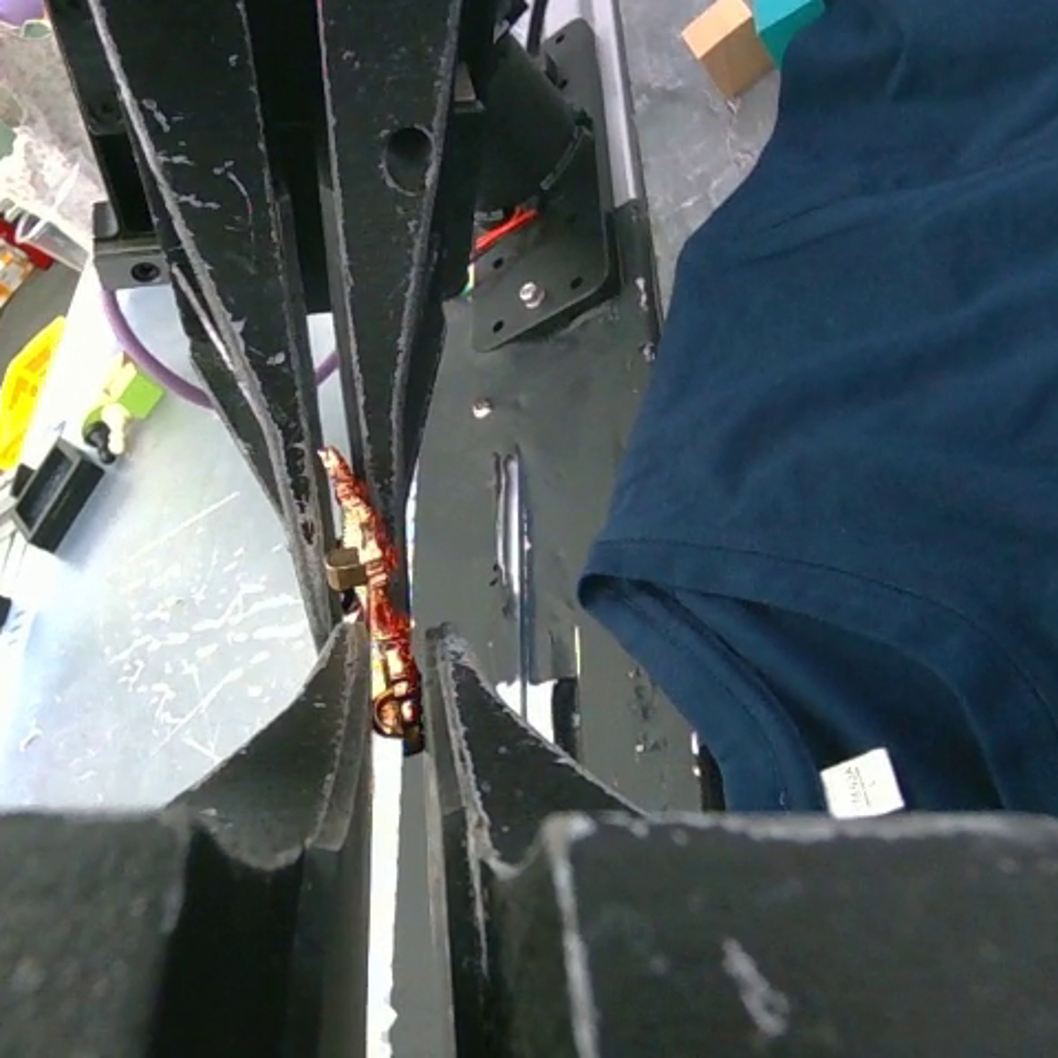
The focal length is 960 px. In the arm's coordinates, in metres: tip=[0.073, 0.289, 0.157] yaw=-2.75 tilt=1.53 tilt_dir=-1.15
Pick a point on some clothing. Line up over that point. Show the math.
Clothing: at (977, 527)
Where the gripper would land: (779, 858)
Error right in the image ≈ 0.069 m
Error up in the image ≈ 0.069 m
Image right, in the arm's axes = (cos(yaw), sin(yaw)) = (cos(-2.75), sin(-2.75)) = (-0.924, -0.382)
Image up, in the arm's axes = (-sin(yaw), cos(yaw)) = (0.382, -0.924)
Move = error right × image right + error up × image up = 0.069 × (-0.924, -0.382) + 0.069 × (0.382, -0.924) = (-0.037, -0.090) m
Target = tip + move = (0.073, 0.289) + (-0.037, -0.090) = (0.036, 0.199) m
Distance to move = √((-0.037)² + (-0.090)²) = 0.097 m
Lined up already (within 0.02 m)? 0.097 ≥ 0.02, so no
